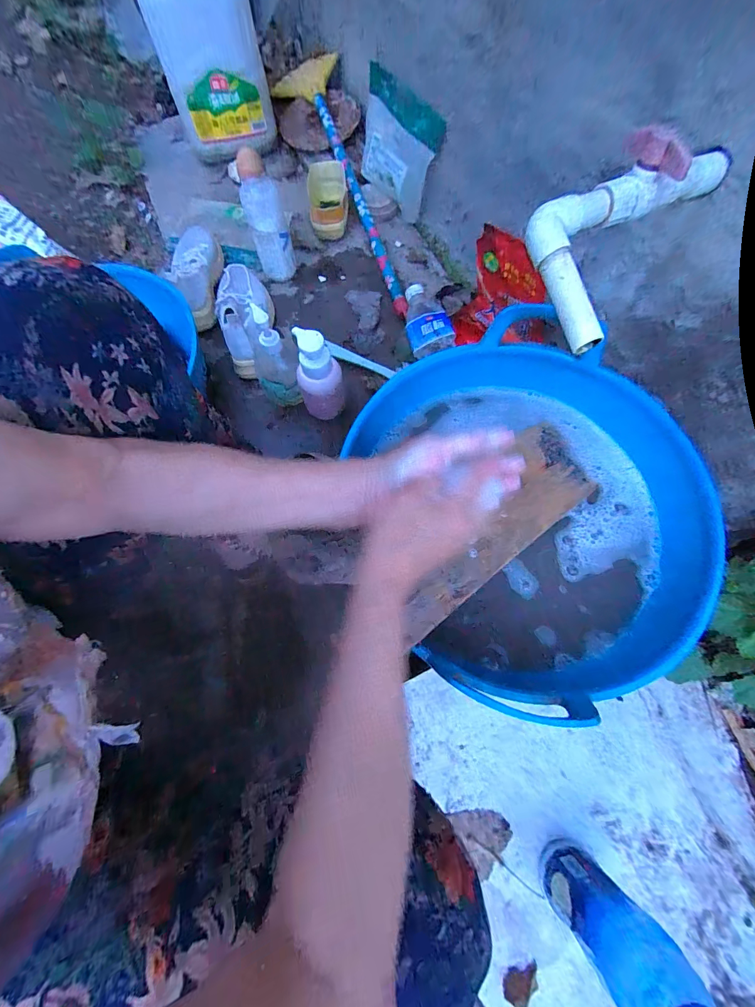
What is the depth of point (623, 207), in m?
0.286
